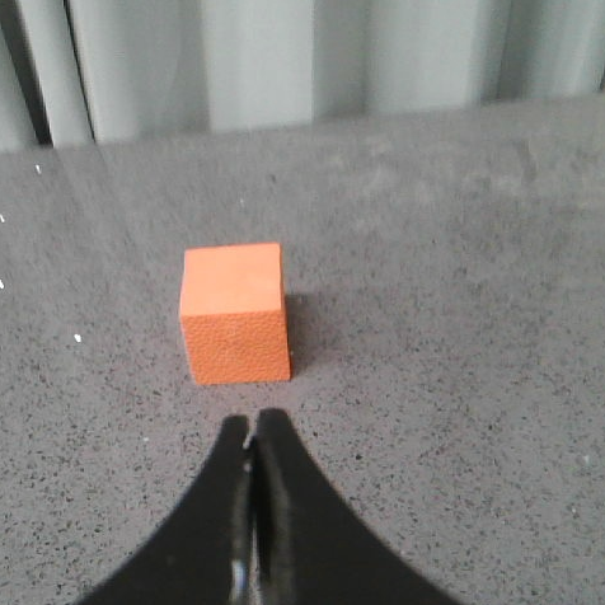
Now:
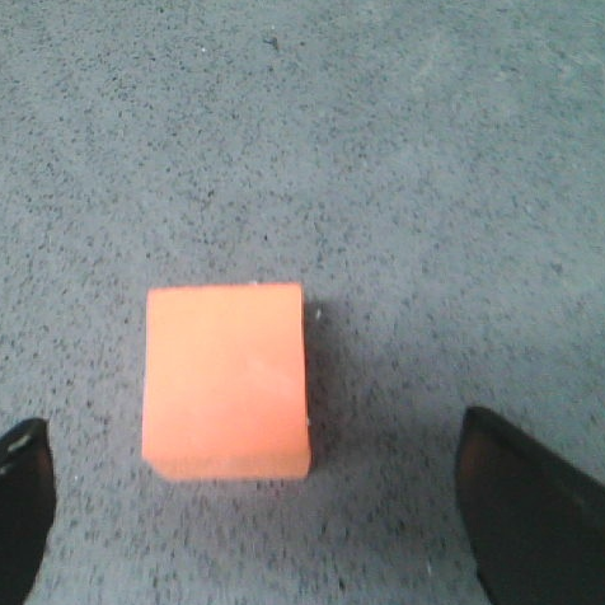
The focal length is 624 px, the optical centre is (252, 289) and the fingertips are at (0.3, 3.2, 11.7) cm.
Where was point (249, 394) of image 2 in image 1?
[245, 287]
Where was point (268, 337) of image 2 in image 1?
[259, 264]
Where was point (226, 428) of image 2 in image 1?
[231, 301]
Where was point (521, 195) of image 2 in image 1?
[437, 237]
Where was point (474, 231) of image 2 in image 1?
[406, 256]
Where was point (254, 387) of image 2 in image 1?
[249, 285]
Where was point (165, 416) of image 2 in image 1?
[194, 298]
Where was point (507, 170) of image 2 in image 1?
[428, 227]
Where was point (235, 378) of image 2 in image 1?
[237, 281]
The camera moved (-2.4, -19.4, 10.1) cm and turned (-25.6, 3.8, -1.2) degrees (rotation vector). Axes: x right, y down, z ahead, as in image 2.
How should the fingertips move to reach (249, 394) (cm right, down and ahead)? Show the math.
In image 1: (245, 287)
Lens distortion: small
Without the rotation = (245, 287) rotated by (25.6, -3.8, 1.2) degrees = (203, -14)
Shift in y = -14 − 394 = -408 px
Pixels from centre = -14 − 289 = -303 px
Depth = (focal length × move down − pixels from centre × move ahead) / shift = (624 × (-19.4) − (-303) × 10.1) / (-408) = (-12105.6 − (-3060.3)) / (-408) = -9045.3 / (-408) = 22.2 cm
Right of the camera = (x − centre x) × depth / focal length = (249 − 252) × 22.2 / 624 = -0.1 cm
Down from the camera = (y − centre y) × depth / focal length = (394 − 289) × 22.2 / 624 = 3.7 cm
Offset = (right, down, depth) − fingertips = (-0.1, 3.7, 22.2) − (0.3, 3.2, 11.7) = (-0.4, 0.5, 10.5) cm
Between the fingers? no
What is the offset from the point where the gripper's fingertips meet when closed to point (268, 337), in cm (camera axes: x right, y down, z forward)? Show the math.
In image 1: (259, 264)
Lens distortion: small
Without the rotation = (259, 264) rotated by (25.6, -3.8, 1.2) degrees = (219, -42)
Shift in y = -42 − 337 = -379 px
Pixels from centre = -42 − 289 = -331 px
Depth = (focal length × move down − pixels from centre × move ahead) / shift = (624 × (-19.4) − (-331) × 10.1) / (-379) = (-12105.6 − (-3343.1)) / (-379) = -8762.5 / (-379) = 23.1 cm
Right of the camera = (x − centre x) × depth / focal length = (268 − 252) × 23.1 / 624 = 0.6 cm
Down from the camera = (y − centre y) × depth / focal length = (337 − 289) × 23.1 / 624 = 1.8 cm
Offset = (right, down, depth) − fingertips = (0.6, 1.8, 23.1) − (0.3, 3.2, 11.7) = (0.3, -1.4, 11.4) cm
Between the fingers? no
